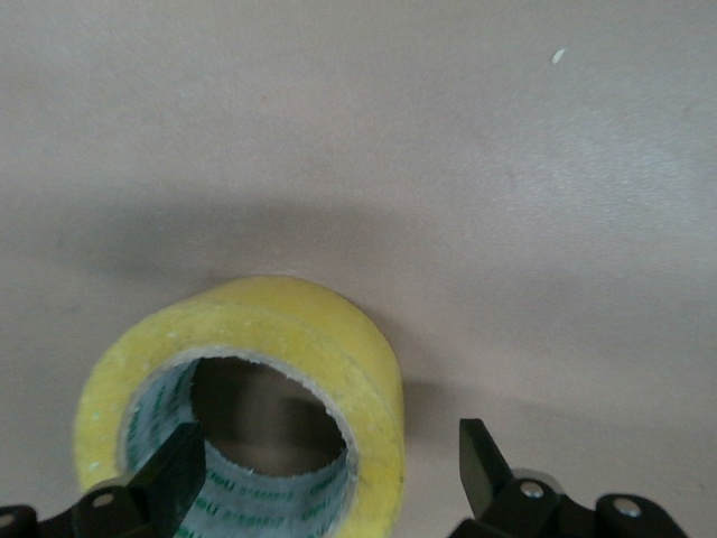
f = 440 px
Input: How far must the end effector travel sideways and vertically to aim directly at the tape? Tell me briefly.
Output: About 0.5 in left and 1.9 in up.
